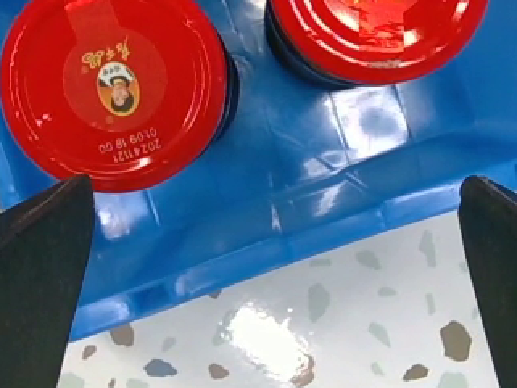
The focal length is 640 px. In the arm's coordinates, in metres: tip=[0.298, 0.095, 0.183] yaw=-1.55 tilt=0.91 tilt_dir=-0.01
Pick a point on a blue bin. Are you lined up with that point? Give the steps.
Blue bin: pixel (313, 171)
Going straight down, the gripper lands at: (265, 164)
Error right in the picture ≈ 0.024 m
Error up in the picture ≈ -0.003 m
Picture right, in the arm's axes = (cos(yaw), sin(yaw)) = (cos(-1.55), sin(-1.55)) = (0.021, -1.000)
Picture up, in the arm's axes = (-sin(yaw), cos(yaw)) = (1.000, 0.021)
Move = error right × picture right + error up × picture up = 0.024 × (0.021, -1.000) + (-0.003) × (1.000, 0.021) = (-0.002, -0.024) m
Target = tip + move = (0.298, 0.095) + (-0.002, -0.024) = (0.296, 0.071) m
Distance to move = √((-0.002)² + (-0.024)²) = 0.024 m
Lined up (within 0.02 m)? 0.024 ≥ 0.02, so no
